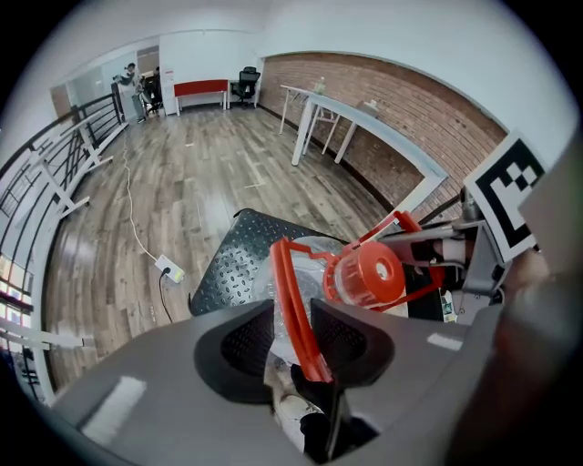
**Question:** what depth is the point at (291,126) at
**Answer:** 7.5ft

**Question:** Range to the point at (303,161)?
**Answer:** 5.1ft

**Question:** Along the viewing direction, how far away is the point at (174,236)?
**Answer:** 2.4ft

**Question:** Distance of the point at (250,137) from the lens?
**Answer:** 5.5ft

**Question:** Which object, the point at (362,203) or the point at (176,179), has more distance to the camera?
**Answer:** the point at (362,203)

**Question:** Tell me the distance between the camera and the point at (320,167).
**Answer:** 5.1ft

